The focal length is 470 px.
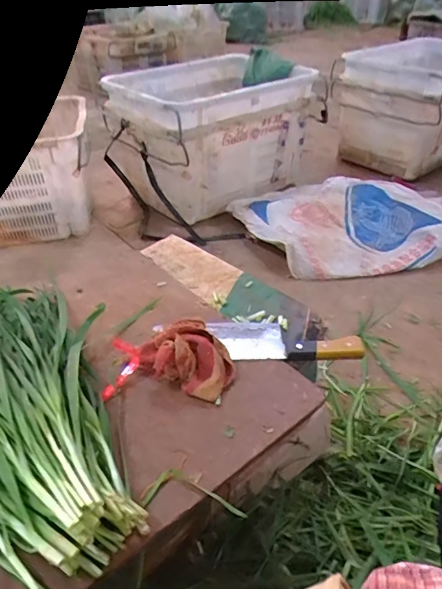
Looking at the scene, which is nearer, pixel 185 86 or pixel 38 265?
pixel 38 265

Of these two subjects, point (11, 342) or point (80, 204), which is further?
point (80, 204)

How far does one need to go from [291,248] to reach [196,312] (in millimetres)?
734

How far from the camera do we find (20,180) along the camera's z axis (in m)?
1.354

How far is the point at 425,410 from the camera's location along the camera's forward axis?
38.25 inches

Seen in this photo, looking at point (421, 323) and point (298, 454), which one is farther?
point (421, 323)

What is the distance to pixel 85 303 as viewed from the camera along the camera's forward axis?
0.670 m

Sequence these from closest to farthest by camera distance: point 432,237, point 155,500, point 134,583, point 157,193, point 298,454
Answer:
point 155,500 < point 134,583 < point 298,454 < point 432,237 < point 157,193

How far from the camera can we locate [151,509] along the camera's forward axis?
0.435m

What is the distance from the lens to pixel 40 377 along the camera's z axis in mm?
495

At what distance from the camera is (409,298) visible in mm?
1248

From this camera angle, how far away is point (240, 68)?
168.3cm

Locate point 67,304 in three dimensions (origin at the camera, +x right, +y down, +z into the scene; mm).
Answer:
(-219, 14, 662)

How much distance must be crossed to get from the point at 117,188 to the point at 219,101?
547mm

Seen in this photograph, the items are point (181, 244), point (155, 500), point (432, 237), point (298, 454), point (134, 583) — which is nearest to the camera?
point (155, 500)

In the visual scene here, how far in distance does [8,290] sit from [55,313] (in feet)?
0.300

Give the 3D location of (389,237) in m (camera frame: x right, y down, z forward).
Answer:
(0.512, -0.175, 1.416)

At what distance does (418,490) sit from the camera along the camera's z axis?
0.801m

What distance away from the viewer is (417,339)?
1.155 metres

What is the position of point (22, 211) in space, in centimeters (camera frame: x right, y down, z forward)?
(-60.0, -25.0, 140.5)

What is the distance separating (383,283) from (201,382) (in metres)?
0.928

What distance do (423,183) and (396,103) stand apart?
30.5cm

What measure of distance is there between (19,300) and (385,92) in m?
1.539
